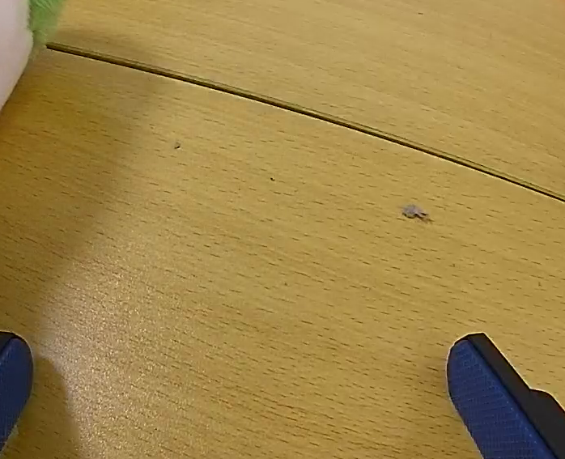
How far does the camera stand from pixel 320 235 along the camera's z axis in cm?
13.8

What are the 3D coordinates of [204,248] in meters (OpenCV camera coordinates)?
(-0.021, 0.005, 0.134)

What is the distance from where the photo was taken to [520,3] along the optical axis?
0.707 ft

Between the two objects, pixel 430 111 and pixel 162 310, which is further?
pixel 430 111

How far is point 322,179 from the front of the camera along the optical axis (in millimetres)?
149

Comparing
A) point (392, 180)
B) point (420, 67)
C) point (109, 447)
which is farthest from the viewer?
point (420, 67)

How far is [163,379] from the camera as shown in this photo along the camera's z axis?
0.114 meters

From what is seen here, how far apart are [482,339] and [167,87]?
13.1 centimetres

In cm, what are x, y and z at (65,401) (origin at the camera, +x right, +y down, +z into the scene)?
(-5.3, 4.4, 10.9)

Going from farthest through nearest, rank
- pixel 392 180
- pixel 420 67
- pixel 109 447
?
pixel 420 67, pixel 392 180, pixel 109 447

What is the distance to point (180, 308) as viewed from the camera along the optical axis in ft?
0.408

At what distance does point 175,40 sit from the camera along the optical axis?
0.596ft

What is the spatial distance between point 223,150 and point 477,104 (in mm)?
96

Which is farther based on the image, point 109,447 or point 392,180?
point 392,180

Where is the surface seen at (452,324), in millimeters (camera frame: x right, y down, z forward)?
(46, 26, 125)

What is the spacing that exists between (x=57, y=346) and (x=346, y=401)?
7.5 centimetres

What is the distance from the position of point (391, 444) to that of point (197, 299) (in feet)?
0.201

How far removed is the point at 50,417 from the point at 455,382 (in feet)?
0.321

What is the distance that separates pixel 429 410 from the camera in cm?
11.3

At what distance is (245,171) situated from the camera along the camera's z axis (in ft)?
0.489

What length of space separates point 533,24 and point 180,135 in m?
0.180

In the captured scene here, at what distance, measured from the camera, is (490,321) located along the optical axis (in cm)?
12.6

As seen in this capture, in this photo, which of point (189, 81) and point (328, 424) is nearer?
point (328, 424)
